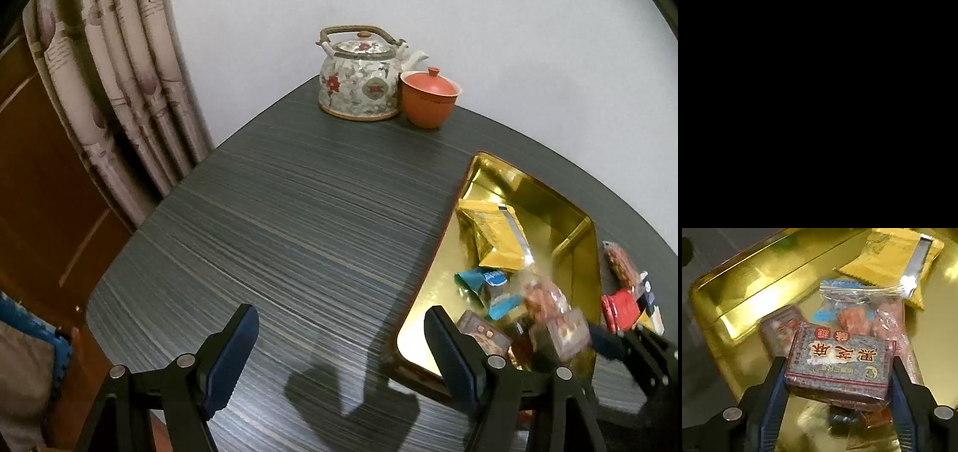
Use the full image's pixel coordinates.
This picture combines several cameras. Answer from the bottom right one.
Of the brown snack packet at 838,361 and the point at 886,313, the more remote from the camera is the point at 886,313.
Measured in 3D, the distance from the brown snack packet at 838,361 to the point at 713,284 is 12 centimetres.
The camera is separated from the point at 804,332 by 12 centimetres.
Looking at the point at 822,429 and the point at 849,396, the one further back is the point at 822,429.
